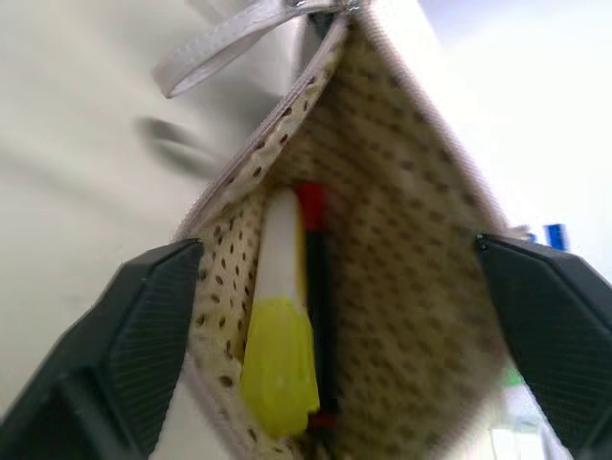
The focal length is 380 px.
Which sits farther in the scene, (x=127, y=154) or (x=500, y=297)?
(x=127, y=154)

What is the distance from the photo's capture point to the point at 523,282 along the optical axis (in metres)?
0.08

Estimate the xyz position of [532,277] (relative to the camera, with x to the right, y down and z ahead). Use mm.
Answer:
(47, 10, 78)

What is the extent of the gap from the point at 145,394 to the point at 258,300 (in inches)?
2.33

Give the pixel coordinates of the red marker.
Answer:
(316,317)

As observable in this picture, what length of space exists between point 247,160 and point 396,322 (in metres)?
0.08

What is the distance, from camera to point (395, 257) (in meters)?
0.15

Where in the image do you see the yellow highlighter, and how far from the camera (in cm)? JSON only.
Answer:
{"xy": [280, 357], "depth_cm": 10.7}

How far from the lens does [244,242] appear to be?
0.14m

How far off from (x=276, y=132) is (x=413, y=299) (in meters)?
0.08

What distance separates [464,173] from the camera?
0.11 m

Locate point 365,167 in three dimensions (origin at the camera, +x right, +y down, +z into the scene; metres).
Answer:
(0.023, -0.025, 0.150)

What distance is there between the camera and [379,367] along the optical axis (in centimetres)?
14.2

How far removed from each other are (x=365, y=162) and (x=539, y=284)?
0.09 meters

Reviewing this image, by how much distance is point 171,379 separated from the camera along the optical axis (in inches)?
3.02

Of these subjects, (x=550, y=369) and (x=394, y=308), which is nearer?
(x=550, y=369)

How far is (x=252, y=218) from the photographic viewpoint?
15.1cm

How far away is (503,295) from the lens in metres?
0.09

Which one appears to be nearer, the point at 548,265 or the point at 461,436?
the point at 548,265
